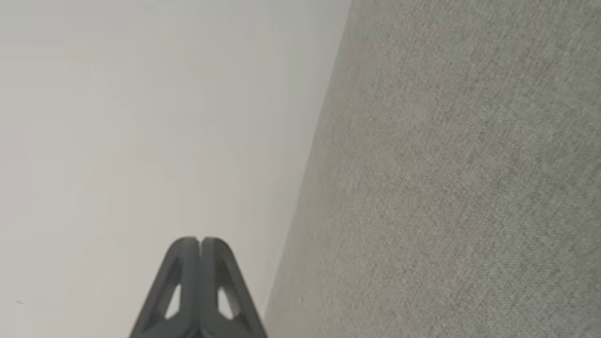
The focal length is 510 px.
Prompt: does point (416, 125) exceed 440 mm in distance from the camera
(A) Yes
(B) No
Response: B

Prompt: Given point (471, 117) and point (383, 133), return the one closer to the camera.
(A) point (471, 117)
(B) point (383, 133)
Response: A

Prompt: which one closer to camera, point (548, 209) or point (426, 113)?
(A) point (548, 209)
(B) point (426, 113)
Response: A

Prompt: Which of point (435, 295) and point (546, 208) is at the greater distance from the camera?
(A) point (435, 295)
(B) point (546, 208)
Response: A

